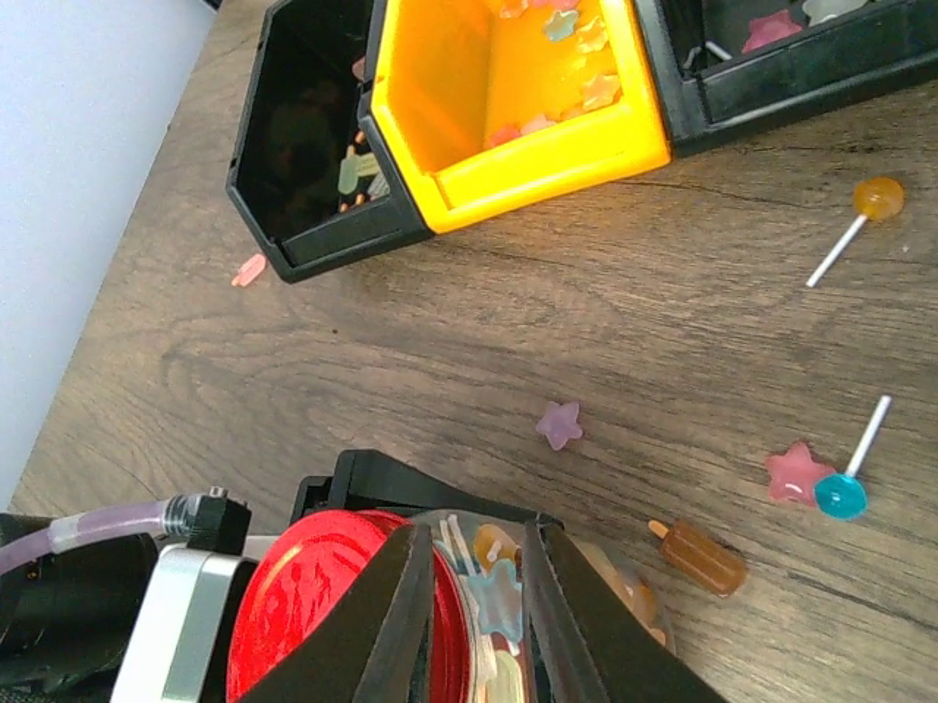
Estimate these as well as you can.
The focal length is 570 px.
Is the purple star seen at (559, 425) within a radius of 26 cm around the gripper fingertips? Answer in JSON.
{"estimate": true}
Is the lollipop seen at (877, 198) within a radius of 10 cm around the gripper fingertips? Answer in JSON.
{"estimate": false}
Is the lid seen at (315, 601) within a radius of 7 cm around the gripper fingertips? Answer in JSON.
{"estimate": true}
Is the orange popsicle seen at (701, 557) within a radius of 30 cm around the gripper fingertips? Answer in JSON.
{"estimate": true}
